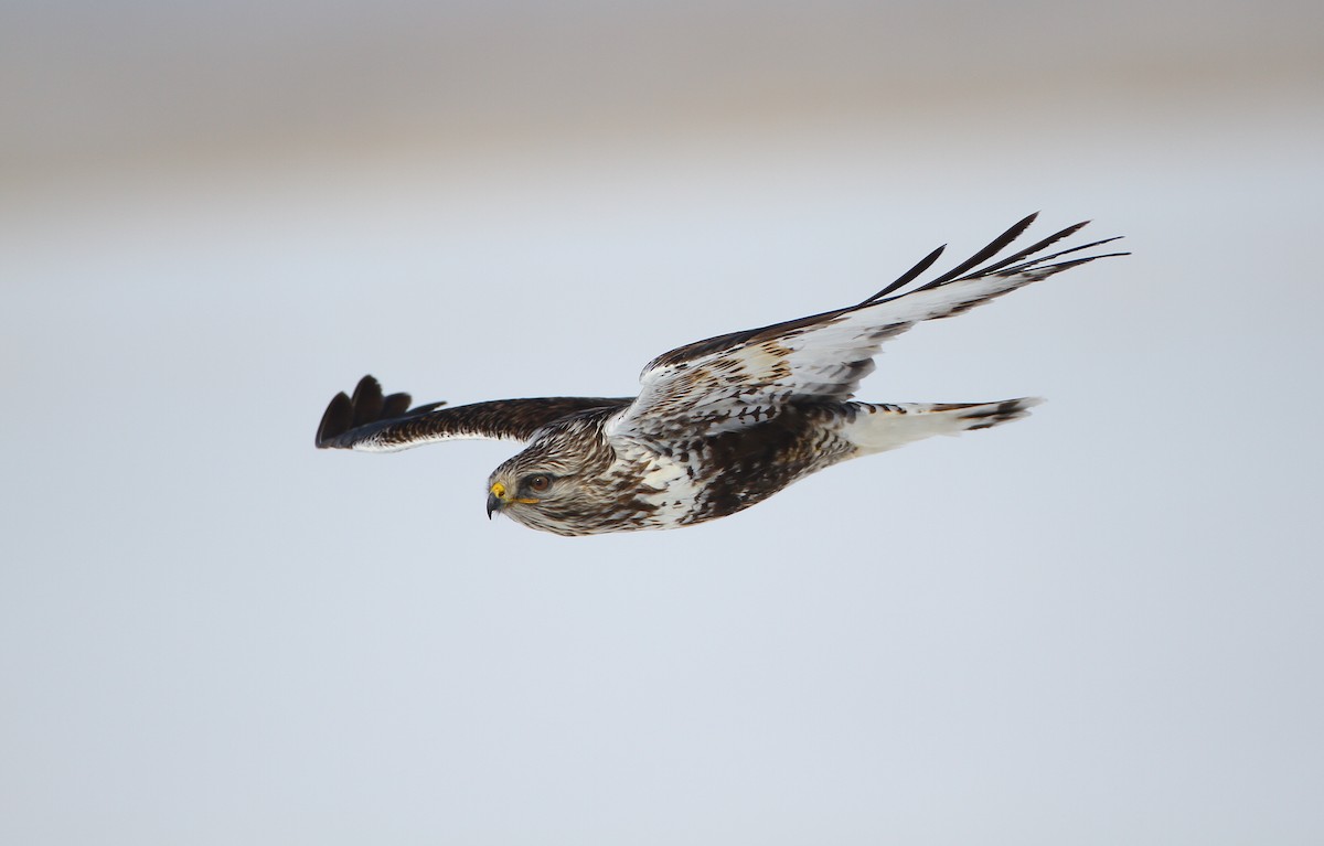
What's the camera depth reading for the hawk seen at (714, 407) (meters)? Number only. 1.49
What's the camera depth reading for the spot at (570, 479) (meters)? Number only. 1.51
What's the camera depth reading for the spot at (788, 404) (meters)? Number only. 1.53
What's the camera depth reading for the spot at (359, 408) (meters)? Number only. 2.08
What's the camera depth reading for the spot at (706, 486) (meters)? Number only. 1.53
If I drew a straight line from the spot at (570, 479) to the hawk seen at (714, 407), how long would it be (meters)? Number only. 0.14
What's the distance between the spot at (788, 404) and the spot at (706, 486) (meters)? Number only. 0.10
